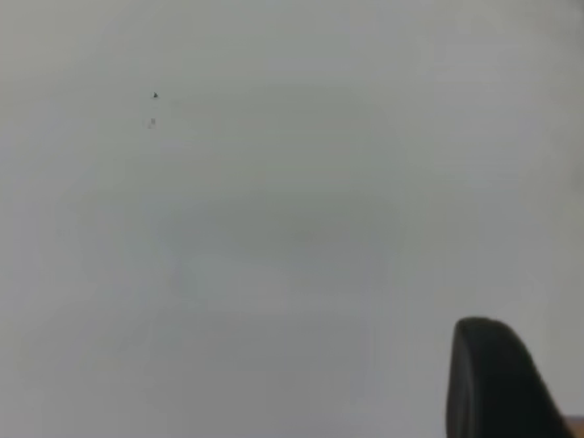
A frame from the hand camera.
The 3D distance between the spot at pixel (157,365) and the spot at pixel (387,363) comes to 5 inches.
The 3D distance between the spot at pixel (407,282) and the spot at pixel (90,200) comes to 8 inches.
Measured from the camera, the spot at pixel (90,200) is 21 inches away.
